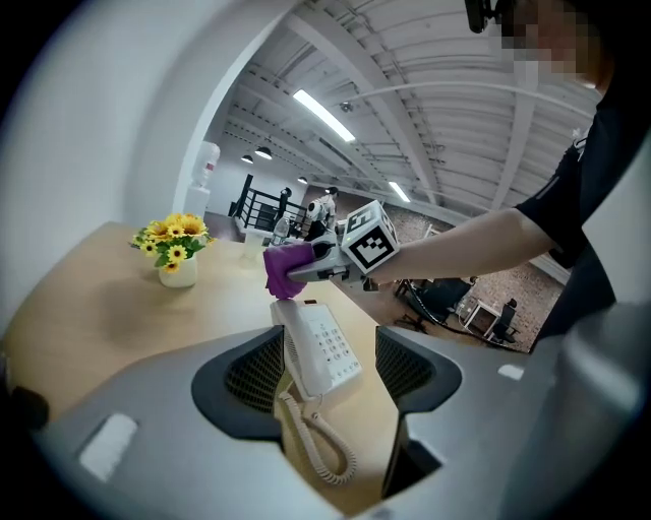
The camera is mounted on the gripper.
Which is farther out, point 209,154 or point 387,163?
I'd go with point 387,163.
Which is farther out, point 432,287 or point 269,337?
I'd go with point 432,287.
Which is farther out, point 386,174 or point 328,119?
I'd go with point 386,174.
